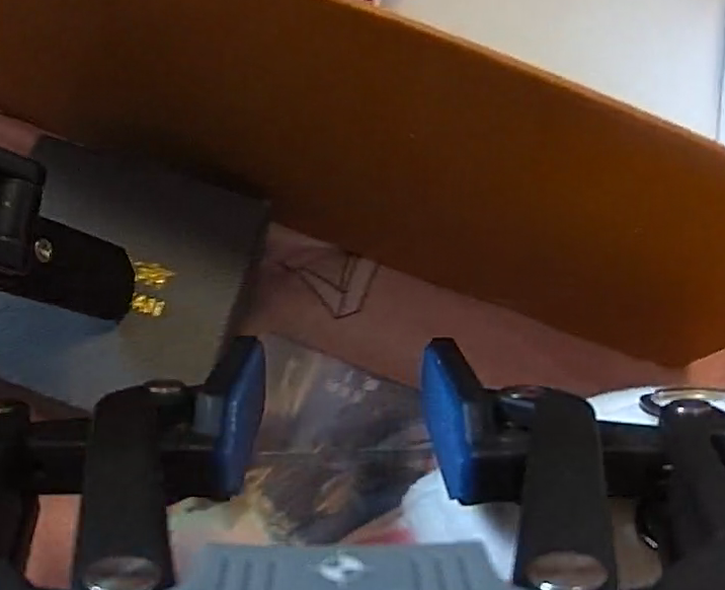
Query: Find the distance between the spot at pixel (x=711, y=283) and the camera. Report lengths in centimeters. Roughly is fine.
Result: 18cm from the camera.
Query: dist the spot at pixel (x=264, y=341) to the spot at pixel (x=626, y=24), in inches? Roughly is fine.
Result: ~8in
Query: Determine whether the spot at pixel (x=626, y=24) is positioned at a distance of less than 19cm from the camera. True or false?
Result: False
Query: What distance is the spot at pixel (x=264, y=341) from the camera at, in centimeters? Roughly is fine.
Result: Its depth is about 22cm.
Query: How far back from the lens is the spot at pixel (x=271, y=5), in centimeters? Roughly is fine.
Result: The depth is 14cm.
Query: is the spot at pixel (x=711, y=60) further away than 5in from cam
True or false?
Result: True
